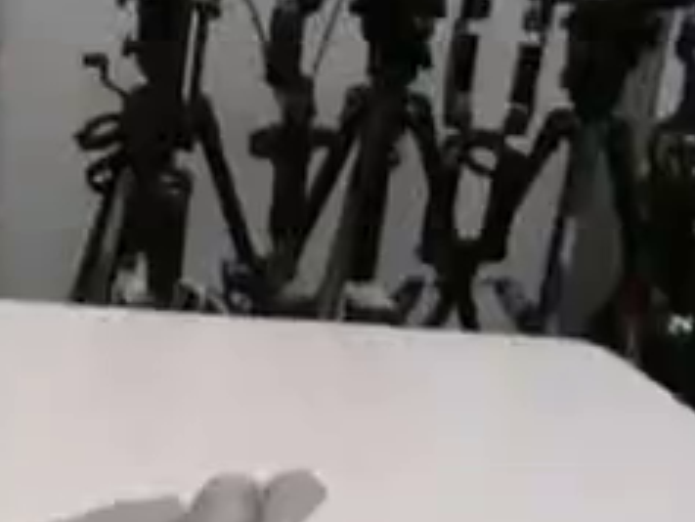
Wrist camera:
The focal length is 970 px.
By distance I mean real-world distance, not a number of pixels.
> What is the Euclidean distance between point [65, 227] and point [24, 42]?
Just about 0.27m.
> I want to know how far point [587, 86] is from the camera.
1.25m or so.
> For this image, is the camera closer to point [432, 142] or not, when compared with point [65, 227]?
yes
> Point [587, 86] to point [499, 303], how far?
They're about 0.32m apart.
> Now determine: point [159, 65] or point [499, 303], which is farther from the camera?
Point [499, 303] is further.
> What's the z-distance of point [24, 42] from the camera?
Approximately 1.39m.
> So how far is point [159, 65] from point [432, 142]?
That's roughly 0.36m.
